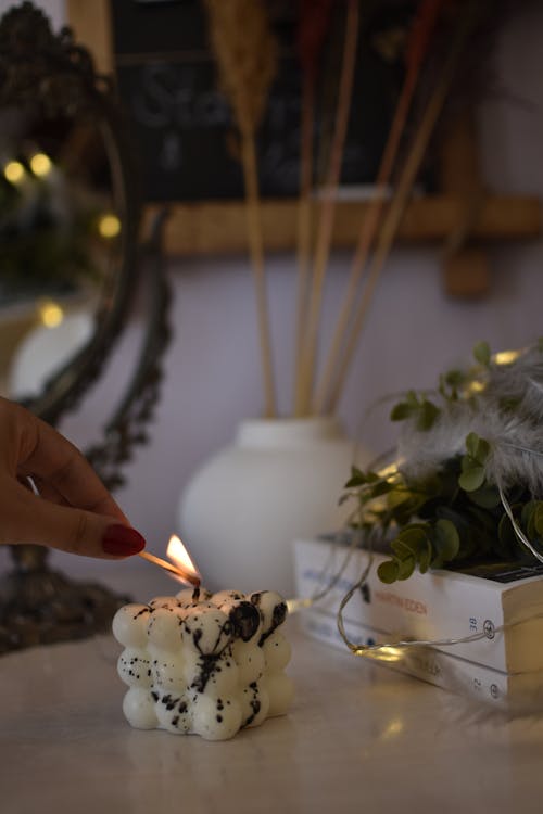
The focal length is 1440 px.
depth to the book spine at 437,666 = 66.6 centimeters.
direct distance the white bubble candle at 204,662–the spot at pixel 461,615 = 11.9 centimeters.
the white bubble candle at 204,662 camera distance = 61.4 centimeters.
range to the spot at pixel 263,635 = 63.7 centimeters.
